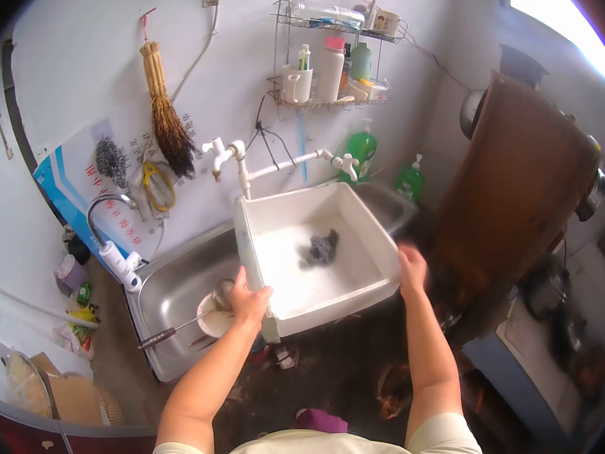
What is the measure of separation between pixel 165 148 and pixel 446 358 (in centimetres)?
72.5

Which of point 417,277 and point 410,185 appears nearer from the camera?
point 417,277

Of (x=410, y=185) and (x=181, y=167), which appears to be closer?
(x=181, y=167)

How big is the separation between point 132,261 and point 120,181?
242 mm

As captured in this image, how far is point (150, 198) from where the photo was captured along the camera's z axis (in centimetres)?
51.3

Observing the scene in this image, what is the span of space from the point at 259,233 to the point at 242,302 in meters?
0.381

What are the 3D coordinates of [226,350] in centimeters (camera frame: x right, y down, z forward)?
(-12.5, 20.1, 33.1)

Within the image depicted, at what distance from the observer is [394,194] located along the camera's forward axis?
0.939 meters

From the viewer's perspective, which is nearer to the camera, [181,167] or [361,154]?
[181,167]

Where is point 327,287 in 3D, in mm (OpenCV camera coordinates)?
(65, 159, 600)

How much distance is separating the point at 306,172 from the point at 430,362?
74.2cm

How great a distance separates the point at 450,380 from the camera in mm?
273

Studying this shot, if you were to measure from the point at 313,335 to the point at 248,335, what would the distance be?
1.041 meters

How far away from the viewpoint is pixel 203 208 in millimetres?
699

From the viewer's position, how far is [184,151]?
47.7 cm

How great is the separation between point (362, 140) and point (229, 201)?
56.4cm

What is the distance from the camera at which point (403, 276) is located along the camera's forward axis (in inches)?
17.47

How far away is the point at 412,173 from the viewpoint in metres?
0.918

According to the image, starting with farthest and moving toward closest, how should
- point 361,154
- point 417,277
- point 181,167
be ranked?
1. point 361,154
2. point 181,167
3. point 417,277

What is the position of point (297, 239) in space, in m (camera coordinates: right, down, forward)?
(-0.017, 0.039, 0.720)

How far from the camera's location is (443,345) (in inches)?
12.82

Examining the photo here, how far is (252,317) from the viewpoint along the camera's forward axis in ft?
1.208

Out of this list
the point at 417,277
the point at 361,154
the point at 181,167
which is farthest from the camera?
the point at 361,154
